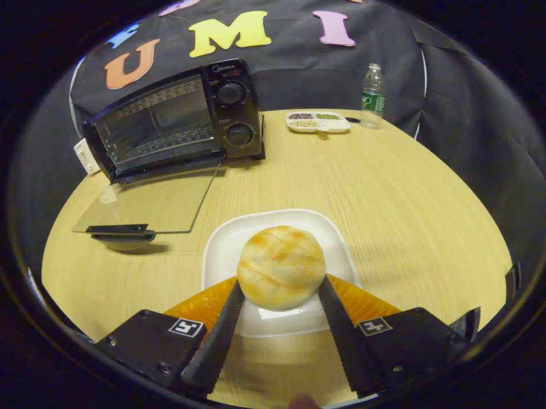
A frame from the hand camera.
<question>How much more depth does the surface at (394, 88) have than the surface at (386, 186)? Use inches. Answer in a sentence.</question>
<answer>The surface at (394, 88) is farther from the camera than the surface at (386, 186) by 12.7 inches.</answer>
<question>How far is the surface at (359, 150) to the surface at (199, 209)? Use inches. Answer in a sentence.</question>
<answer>A straight line from the surface at (359, 150) to the surface at (199, 209) would be 11.7 inches long.</answer>
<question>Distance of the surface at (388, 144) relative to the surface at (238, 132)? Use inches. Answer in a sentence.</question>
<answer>The surface at (238, 132) and the surface at (388, 144) are 12.4 inches apart.</answer>
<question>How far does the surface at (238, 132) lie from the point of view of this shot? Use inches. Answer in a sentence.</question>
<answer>The camera is separated from the surface at (238, 132) by 9.5 inches.</answer>
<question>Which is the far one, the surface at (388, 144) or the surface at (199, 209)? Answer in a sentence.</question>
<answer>Comparing how far the surface at (388, 144) and the surface at (199, 209) are from the camera, the farther is the surface at (388, 144).</answer>
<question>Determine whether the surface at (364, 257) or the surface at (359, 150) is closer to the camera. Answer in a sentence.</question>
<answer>Weighing the surface at (364, 257) against the surface at (359, 150) for camera distance, the nearer is the surface at (364, 257).</answer>
